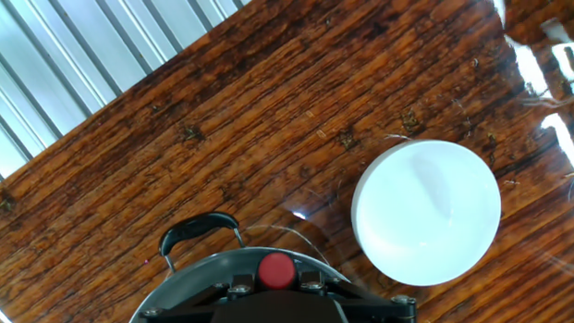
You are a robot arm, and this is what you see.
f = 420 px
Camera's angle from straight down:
11 degrees
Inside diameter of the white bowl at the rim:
6 in
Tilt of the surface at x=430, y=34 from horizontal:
0 degrees
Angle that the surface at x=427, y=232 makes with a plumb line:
79 degrees
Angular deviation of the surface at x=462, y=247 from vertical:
28 degrees
